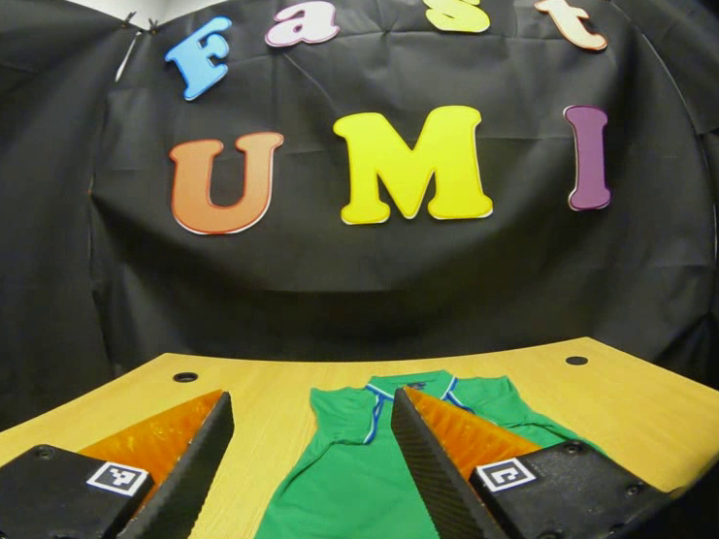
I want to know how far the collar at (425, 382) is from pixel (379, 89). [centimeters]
71.3 centimetres
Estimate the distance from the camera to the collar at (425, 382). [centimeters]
53.6 centimetres
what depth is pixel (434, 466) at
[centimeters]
8.7 centimetres
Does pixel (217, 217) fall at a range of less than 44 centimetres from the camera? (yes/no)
No
